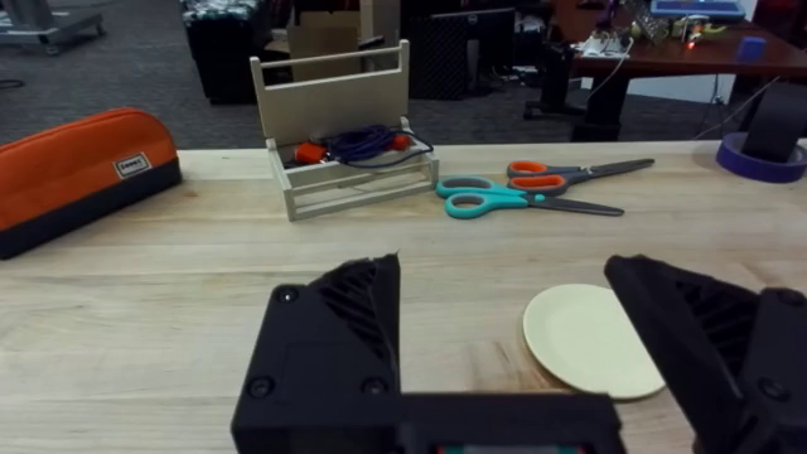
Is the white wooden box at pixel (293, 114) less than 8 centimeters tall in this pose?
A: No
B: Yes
A: No
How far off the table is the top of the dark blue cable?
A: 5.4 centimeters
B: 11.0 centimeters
A: 5.4 centimeters
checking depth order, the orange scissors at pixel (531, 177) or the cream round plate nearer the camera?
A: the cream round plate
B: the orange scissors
A: the cream round plate
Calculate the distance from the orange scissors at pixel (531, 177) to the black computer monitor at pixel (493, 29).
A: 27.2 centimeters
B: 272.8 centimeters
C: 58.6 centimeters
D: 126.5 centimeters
B: 272.8 centimeters
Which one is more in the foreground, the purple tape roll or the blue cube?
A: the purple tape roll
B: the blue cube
A: the purple tape roll
